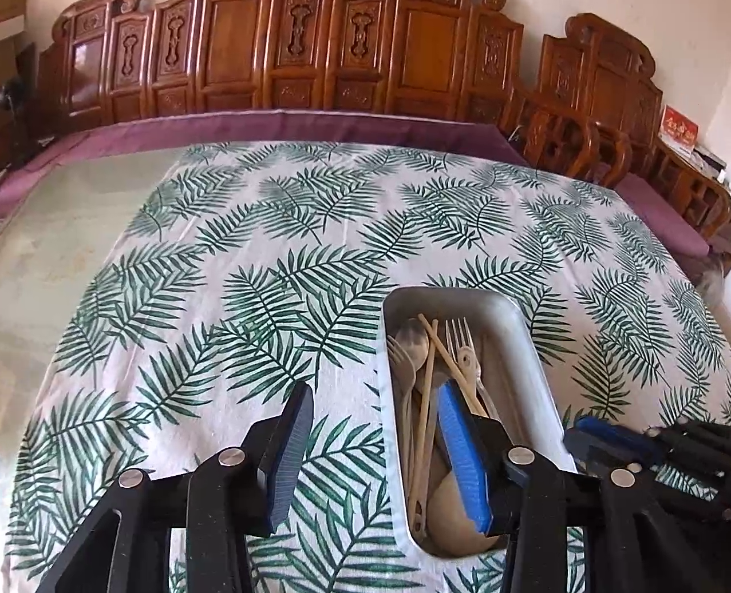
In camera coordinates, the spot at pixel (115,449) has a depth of 0.210 meters.
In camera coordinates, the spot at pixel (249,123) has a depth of 0.974 meters.
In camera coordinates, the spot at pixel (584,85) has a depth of 1.041 meters.
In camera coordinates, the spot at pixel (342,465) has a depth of 0.234 meters.
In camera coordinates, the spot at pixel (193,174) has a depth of 0.507 meters.
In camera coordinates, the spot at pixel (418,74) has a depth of 1.064 meters.
